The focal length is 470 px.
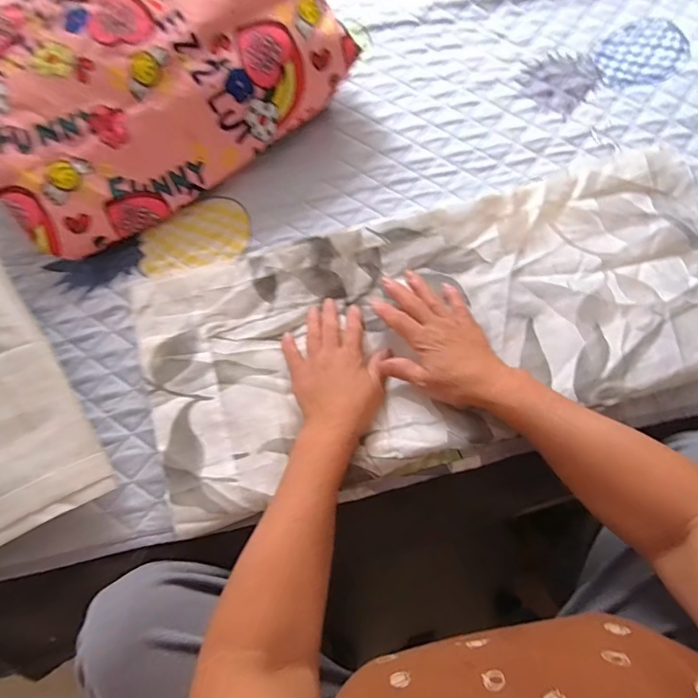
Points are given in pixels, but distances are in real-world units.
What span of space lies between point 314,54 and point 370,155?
131 millimetres

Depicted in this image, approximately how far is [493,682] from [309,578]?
157 mm

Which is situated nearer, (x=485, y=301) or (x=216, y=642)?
(x=216, y=642)

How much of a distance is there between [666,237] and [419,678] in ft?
1.712

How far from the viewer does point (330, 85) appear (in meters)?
0.620

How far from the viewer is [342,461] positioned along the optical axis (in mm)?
446

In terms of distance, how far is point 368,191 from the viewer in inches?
24.65

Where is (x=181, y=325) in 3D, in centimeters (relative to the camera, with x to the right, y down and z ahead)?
(-19.4, -2.5, 57.3)

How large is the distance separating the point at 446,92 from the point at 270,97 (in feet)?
0.834

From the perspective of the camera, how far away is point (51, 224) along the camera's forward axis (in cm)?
58.5

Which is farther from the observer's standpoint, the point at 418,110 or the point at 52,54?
the point at 418,110

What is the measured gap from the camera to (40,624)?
20.14 inches

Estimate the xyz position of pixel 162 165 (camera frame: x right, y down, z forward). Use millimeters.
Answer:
(-220, -220, 599)

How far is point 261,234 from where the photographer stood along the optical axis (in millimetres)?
621

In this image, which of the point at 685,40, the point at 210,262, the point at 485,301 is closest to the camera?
the point at 485,301

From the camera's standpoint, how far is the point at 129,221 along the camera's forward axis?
61.0 cm

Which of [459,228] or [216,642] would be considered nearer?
[216,642]

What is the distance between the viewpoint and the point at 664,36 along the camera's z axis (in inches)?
26.32

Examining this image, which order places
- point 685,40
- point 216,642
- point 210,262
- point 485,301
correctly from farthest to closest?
point 685,40, point 210,262, point 485,301, point 216,642

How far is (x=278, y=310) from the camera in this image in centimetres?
57.9

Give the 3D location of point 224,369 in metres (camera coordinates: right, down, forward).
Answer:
(-0.136, 0.025, 0.541)

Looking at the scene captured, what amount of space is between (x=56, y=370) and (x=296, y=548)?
0.313 metres

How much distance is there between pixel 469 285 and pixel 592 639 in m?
0.372
